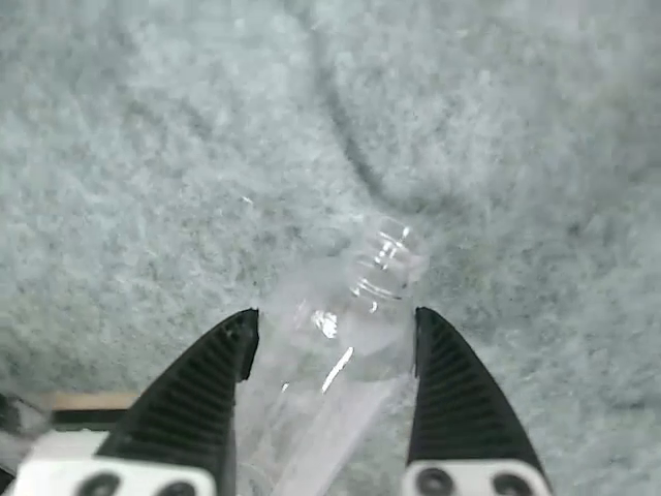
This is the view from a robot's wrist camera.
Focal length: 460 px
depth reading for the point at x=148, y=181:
5.3 inches.
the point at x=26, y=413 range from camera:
7.1 inches.
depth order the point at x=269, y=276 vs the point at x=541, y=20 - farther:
The point at x=269, y=276.
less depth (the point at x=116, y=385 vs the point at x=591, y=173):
The point at x=591, y=173.
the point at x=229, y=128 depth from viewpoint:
5.0 inches.
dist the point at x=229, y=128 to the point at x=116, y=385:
4.3 inches.
